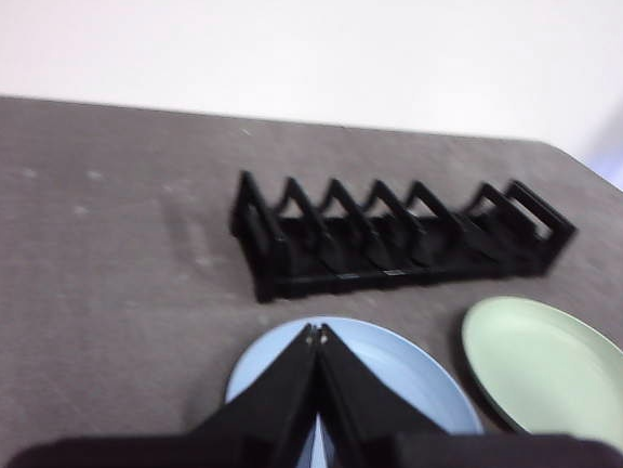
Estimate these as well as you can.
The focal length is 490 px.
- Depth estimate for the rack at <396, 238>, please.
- 22.8 inches
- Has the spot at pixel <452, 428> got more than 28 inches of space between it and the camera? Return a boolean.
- False
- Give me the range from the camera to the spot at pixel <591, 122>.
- 43.4 inches
